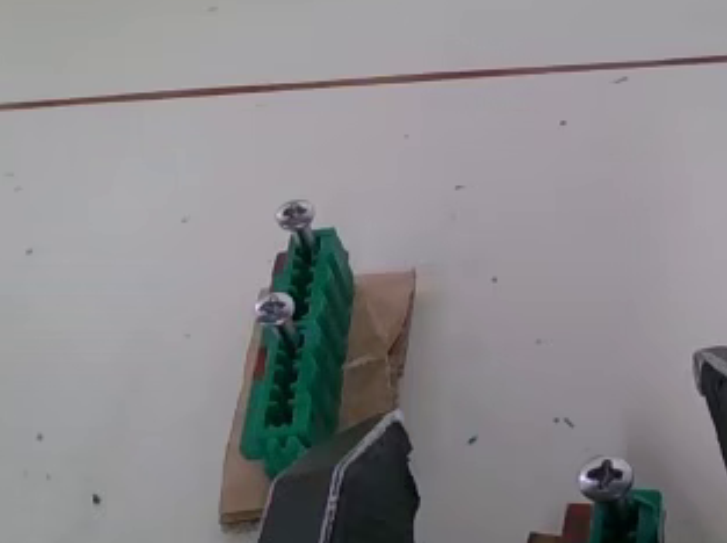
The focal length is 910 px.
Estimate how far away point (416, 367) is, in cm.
15.3
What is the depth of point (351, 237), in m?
0.177
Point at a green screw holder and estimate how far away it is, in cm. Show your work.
Location: (298, 377)
Edge pixels: (264, 345), (343, 361)
Span in pixels = sqrt((343 - 264)^2 + (361 - 345)^2) = 81 px
Actual span: about 1.3 cm
Depth = focal length * actual span / span in pixels = 910 * 1.3 / 81 = 14.6 cm
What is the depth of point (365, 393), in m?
0.147
